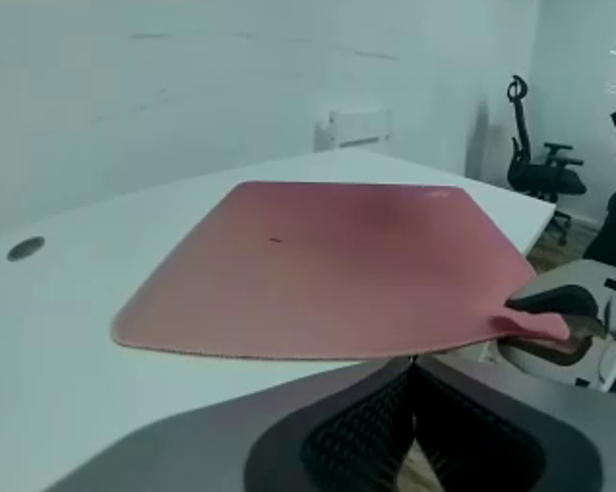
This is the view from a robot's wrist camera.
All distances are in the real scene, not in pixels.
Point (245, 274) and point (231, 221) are 0.4 feet apart.
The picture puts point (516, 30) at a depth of 5.2 feet.
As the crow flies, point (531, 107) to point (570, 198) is 2.9 feet.
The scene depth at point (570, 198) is 5.9 feet.
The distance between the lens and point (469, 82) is 5.0 feet.
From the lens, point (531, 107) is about 5.9 feet away.
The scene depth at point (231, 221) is 1.4 feet.
